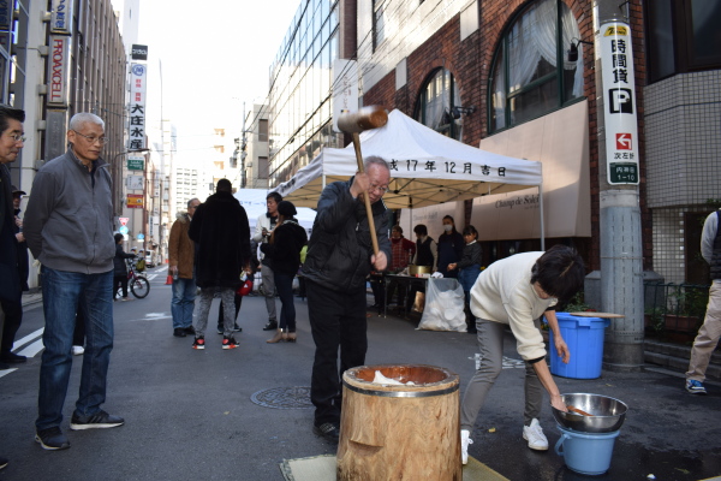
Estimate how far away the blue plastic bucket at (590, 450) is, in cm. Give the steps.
Edges: (554, 449), (613, 449)
Physical span ≈ 34.0 cm
Span in pixels = 613 - 554 = 59 px
Focal length ≈ 550 px
Distance from the camera = focal length · physical span / span in pixels = 550 · 34.0 / 59 = 316.9 cm
